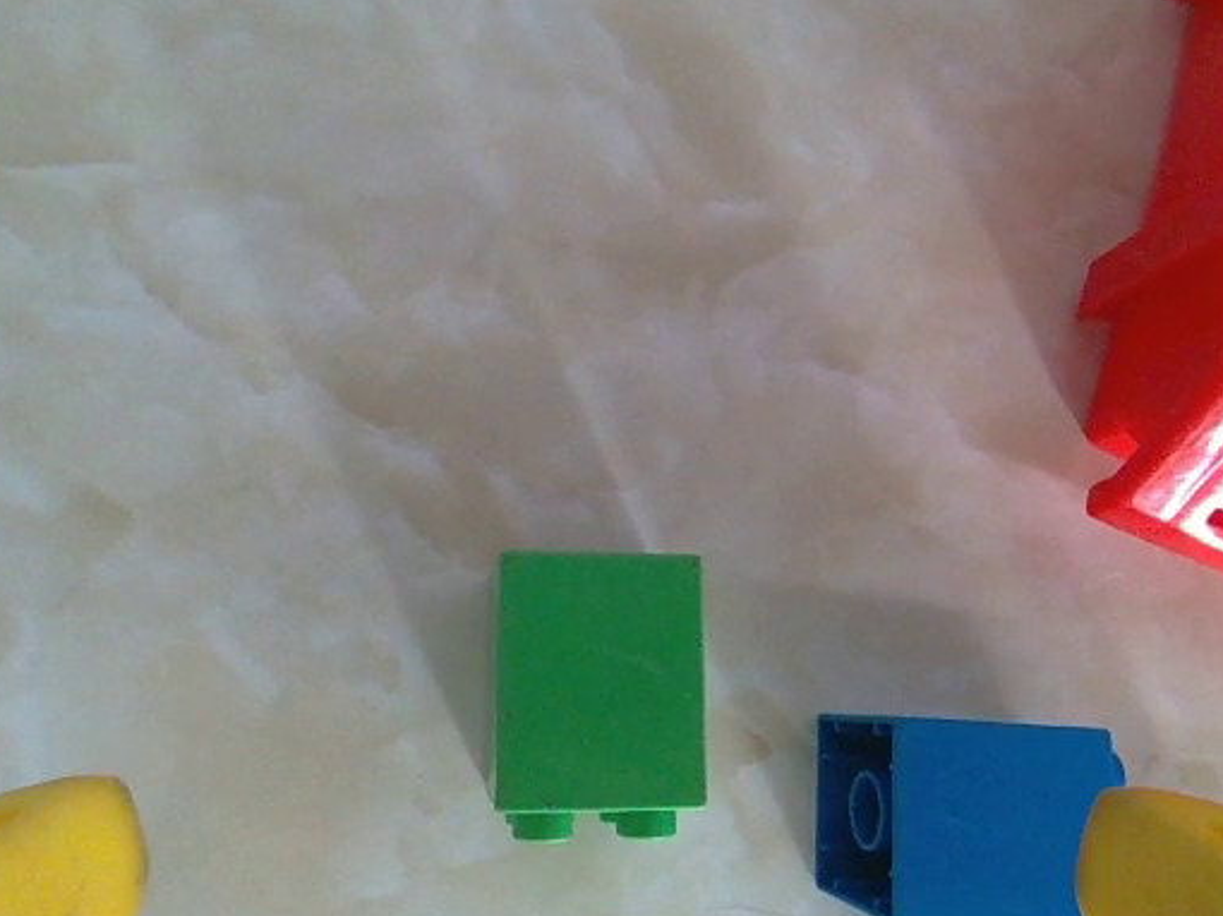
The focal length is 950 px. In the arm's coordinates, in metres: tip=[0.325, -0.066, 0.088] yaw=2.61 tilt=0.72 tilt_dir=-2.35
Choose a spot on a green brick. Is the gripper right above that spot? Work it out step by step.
Green brick: at (600, 682)
Where the gripper would land: (545, 795)
Error right in the image: about 0.008 m
Error up in the image: about 0.016 m
Image right, in the arm's axes = (cos(yaw), sin(yaw)) = (cos(2.61), sin(2.61)) = (-0.862, 0.507)
Image up, in the arm's axes = (-sin(yaw), cos(yaw)) = (-0.507, -0.862)
Move = error right * image right + error up * image up = 0.008 * (-0.862, 0.507) + 0.016 * (-0.507, -0.862) = (-0.015, -0.010) m
Goal = tip + move = (0.325, -0.066) + (-0.015, -0.010) = (0.310, -0.076) m
Distance to move = sqrt((-0.015)^2 + (-0.010)^2) = 0.018 m
Lined up (within 0.02 m)? 0.018 < 0.02, so yes
